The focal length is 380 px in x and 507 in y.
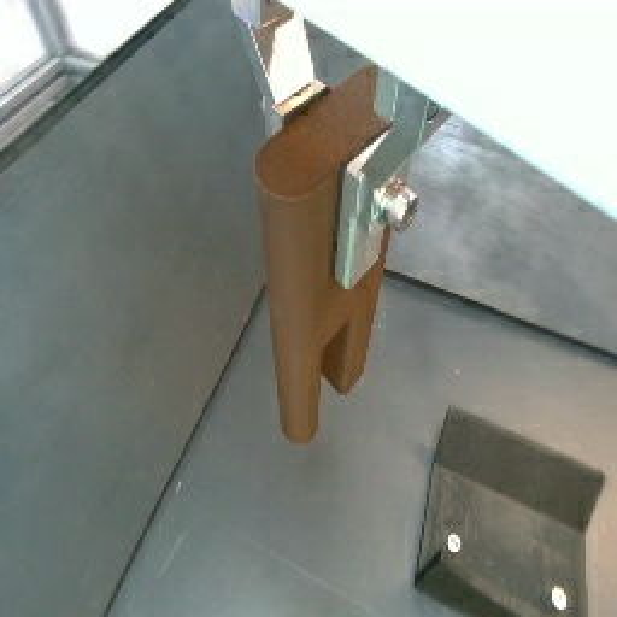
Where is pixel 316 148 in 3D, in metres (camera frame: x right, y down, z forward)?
(0.005, -0.040, 0.125)

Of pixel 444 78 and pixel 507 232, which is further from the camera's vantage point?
pixel 507 232

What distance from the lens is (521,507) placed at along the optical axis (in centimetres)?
30.6

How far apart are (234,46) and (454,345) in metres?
0.348

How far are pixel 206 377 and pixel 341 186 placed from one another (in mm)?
265

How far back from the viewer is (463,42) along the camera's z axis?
0.067 metres

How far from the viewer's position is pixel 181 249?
35.5 cm

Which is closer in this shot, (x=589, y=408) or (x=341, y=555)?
(x=341, y=555)

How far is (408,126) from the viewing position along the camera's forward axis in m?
0.104

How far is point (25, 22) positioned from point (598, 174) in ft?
2.839

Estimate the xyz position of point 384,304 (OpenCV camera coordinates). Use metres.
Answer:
(0.091, -0.005, 0.414)

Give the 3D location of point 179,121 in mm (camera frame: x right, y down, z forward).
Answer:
(-120, -140, 369)

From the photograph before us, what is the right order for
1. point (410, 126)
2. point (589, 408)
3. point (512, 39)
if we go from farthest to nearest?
point (589, 408), point (410, 126), point (512, 39)

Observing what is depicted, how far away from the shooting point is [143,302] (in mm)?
324

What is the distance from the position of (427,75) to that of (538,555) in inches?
12.62

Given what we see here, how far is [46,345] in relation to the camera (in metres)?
0.272

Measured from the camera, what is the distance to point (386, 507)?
12.40 inches

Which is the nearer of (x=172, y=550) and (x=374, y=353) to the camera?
(x=172, y=550)

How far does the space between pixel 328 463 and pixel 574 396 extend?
24.2 centimetres

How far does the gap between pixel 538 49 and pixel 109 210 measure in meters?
0.323

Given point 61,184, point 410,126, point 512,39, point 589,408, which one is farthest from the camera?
point 589,408

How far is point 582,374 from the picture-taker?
369 millimetres

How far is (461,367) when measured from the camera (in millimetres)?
376
